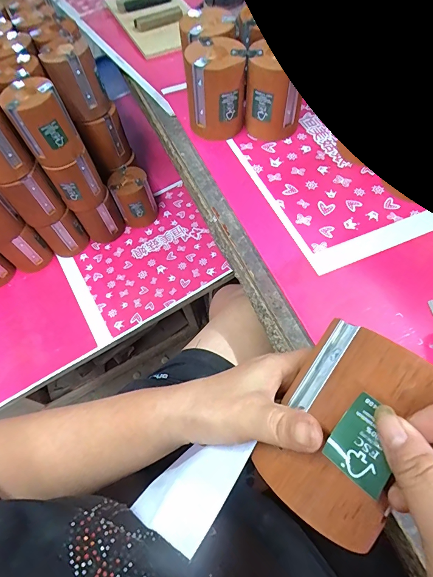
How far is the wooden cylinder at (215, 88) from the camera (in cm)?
48.2
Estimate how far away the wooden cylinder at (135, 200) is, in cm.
71.3
